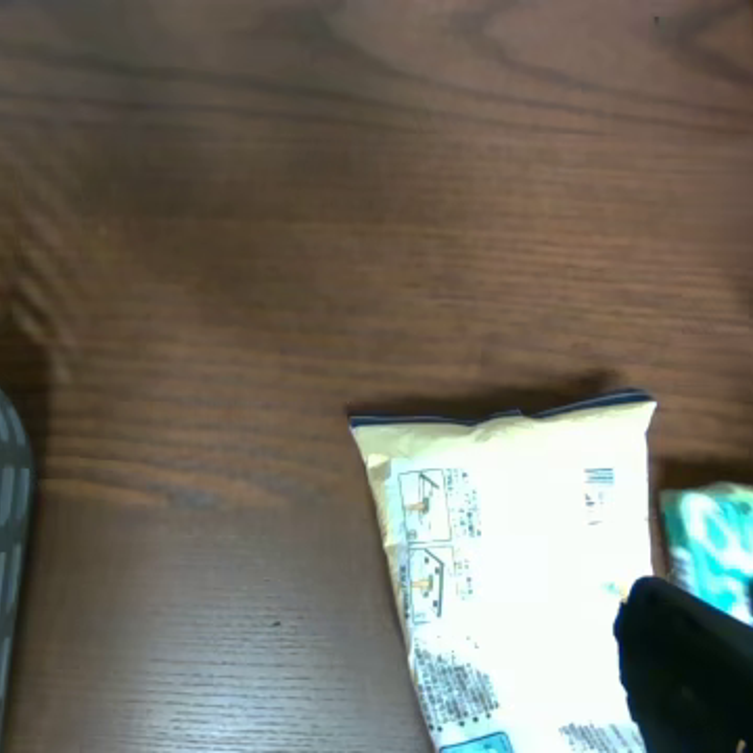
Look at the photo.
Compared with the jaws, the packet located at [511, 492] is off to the right.
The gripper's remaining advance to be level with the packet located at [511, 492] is 16.6 centimetres.
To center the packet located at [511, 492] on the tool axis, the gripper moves 9.6 centimetres to the right and 9.8 centimetres down.
